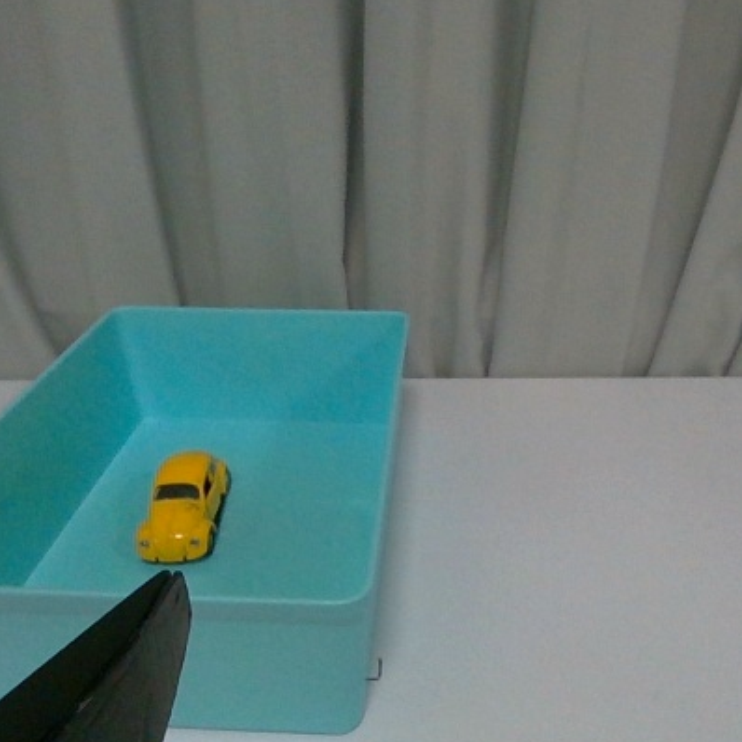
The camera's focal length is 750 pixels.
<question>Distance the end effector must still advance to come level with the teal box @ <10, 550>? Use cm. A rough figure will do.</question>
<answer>26 cm more.</answer>
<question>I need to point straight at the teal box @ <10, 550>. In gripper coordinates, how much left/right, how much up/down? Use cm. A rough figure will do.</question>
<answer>It's 24 cm left and 21 cm down in the gripper's frame.</answer>
